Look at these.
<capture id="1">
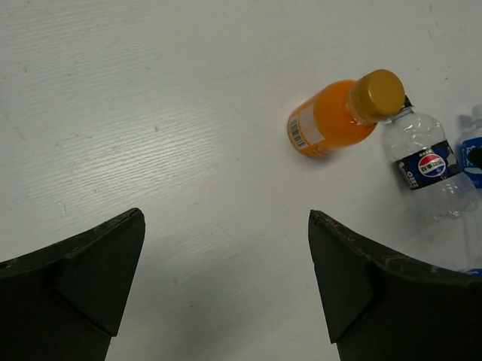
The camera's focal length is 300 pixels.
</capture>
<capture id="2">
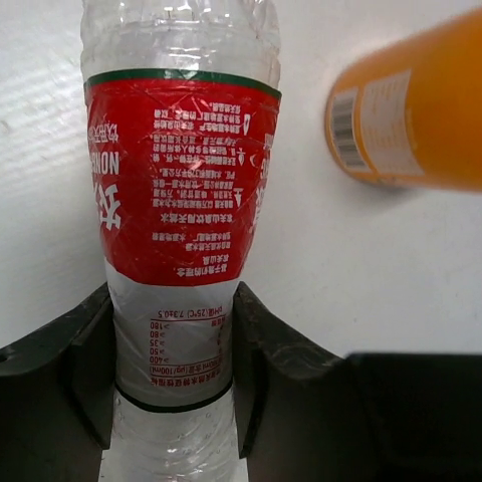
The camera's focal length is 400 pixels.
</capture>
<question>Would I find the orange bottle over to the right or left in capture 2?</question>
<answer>right</answer>
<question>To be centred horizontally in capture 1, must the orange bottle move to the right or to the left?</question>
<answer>left</answer>
